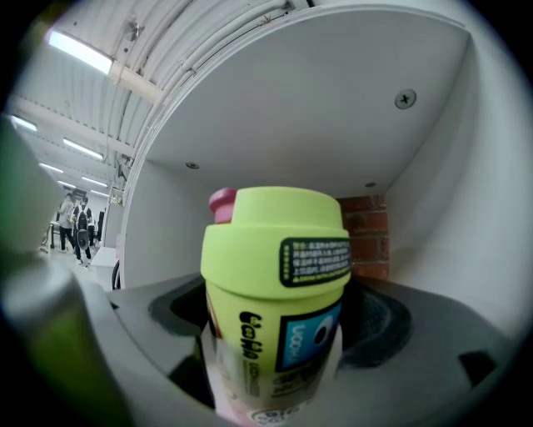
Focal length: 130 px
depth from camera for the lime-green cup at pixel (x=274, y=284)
About 56mm.

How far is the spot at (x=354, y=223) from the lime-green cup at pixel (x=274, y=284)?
About 280mm.

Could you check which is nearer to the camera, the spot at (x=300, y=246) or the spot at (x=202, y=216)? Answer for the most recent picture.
The spot at (x=300, y=246).

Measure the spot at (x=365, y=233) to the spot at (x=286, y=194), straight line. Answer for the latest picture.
About 276mm.

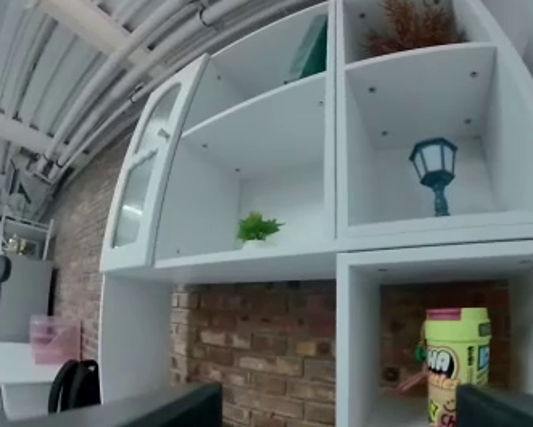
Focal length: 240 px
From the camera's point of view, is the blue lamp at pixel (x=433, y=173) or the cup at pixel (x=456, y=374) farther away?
The blue lamp.

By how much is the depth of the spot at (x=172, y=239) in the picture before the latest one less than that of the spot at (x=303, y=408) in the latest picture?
370mm.

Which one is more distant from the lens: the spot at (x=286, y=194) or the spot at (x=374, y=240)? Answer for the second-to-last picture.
The spot at (x=374, y=240).

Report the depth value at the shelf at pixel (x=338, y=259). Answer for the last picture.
About 280mm.

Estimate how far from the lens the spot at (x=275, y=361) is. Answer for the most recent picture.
About 598mm.

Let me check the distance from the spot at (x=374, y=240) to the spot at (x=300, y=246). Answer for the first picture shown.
About 279mm.

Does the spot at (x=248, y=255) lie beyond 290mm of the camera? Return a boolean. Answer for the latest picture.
True

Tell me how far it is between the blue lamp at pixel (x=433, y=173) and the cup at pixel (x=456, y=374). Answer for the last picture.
About 297mm.

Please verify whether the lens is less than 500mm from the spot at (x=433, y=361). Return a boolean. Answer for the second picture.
True

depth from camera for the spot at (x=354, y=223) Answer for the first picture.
About 259mm.

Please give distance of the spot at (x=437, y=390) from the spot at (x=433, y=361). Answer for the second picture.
About 36mm.

